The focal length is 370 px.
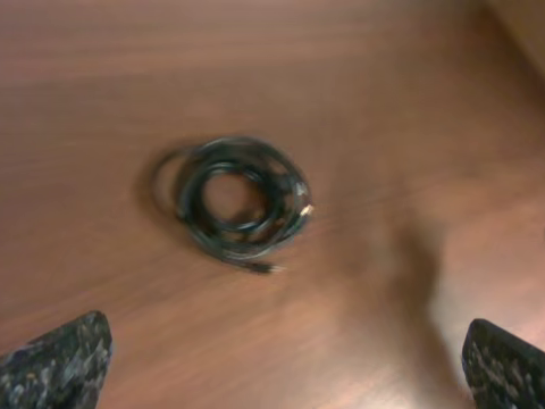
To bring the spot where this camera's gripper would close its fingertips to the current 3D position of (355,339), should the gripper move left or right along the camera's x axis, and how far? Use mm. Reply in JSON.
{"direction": "right", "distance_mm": 88}

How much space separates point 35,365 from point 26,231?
1.161 ft

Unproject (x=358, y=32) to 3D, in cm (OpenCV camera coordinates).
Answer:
(16.1, -32.3, 68.1)

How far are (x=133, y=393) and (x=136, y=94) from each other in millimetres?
341

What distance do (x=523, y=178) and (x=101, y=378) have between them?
0.725m

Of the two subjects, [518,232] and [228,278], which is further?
[518,232]

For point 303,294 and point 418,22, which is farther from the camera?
point 418,22

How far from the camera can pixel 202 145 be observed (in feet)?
1.532

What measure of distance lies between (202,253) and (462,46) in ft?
2.406

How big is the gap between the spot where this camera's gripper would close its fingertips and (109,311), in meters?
0.308

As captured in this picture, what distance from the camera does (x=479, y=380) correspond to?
3.42 inches

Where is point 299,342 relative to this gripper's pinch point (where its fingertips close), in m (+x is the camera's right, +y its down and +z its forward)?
(0.023, 0.111, 0.290)

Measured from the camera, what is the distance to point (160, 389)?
334 millimetres

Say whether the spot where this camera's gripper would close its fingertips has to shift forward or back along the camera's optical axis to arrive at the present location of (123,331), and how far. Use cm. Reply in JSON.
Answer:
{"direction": "forward", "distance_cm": 25.2}

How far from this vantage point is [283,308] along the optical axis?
39.8cm

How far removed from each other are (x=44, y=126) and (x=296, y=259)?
12.51 inches

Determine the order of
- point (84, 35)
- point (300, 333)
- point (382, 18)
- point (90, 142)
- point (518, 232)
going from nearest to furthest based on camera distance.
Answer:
point (300, 333), point (90, 142), point (84, 35), point (518, 232), point (382, 18)

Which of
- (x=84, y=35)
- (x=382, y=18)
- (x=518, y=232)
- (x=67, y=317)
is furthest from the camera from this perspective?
(x=382, y=18)

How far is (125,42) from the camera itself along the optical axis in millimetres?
510

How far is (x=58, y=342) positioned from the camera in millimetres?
77

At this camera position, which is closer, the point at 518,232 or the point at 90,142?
the point at 90,142

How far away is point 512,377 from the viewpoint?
74 millimetres

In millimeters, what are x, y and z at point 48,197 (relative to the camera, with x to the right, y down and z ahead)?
(-227, -7, 387)

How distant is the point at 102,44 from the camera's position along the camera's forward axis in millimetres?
497

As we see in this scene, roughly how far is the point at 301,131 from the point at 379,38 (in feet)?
1.039

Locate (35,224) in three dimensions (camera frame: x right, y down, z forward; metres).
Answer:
(-0.230, 0.019, 0.372)

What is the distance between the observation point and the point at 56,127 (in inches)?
16.72
